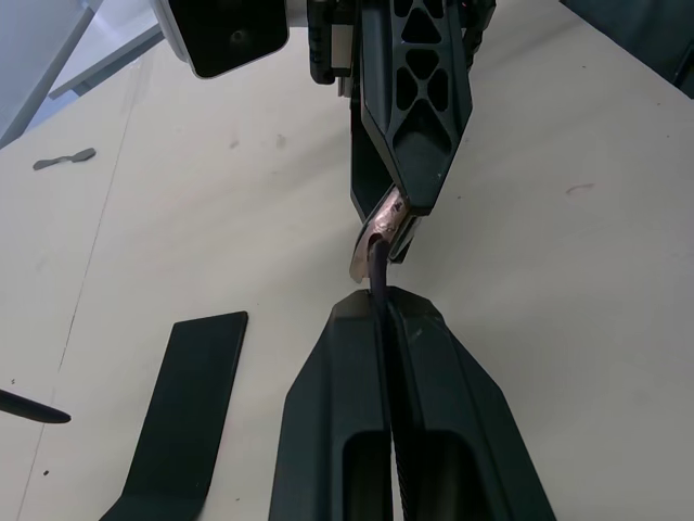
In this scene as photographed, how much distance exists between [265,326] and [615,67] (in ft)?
0.827

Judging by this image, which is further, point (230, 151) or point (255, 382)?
point (230, 151)

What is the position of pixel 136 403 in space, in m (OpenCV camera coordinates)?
(-0.132, 0.091, 0.267)

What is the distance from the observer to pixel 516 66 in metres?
0.275

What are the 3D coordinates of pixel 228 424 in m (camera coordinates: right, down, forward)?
(-0.062, 0.088, 0.225)

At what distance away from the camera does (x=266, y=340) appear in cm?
24.5

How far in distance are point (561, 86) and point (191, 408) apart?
287 millimetres

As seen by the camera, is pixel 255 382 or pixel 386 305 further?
pixel 255 382

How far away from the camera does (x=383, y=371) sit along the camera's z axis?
0.067m

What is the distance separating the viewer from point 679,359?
0.488 ft

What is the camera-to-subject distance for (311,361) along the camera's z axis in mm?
71

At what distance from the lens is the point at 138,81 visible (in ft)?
2.118

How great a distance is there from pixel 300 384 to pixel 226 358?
19.6cm

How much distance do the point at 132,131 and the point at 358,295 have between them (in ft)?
1.814

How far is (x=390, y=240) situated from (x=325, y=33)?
0.267 feet

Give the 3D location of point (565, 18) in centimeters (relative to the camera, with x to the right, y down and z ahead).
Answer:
(15.0, -16.3, 28.1)

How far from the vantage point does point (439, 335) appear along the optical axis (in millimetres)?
73

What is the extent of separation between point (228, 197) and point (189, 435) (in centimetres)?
18.7

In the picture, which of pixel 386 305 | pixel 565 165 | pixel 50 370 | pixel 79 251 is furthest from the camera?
pixel 79 251

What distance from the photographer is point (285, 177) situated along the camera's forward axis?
1.053 feet

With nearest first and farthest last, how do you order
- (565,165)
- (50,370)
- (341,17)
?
1. (341,17)
2. (565,165)
3. (50,370)

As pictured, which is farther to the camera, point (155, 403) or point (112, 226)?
point (112, 226)

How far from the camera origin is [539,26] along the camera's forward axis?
288mm
